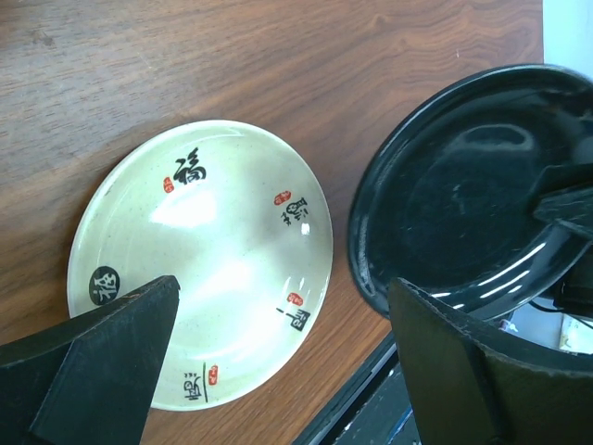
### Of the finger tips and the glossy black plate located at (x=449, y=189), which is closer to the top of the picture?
the glossy black plate located at (x=449, y=189)

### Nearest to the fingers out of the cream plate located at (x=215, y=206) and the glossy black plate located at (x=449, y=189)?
cream plate

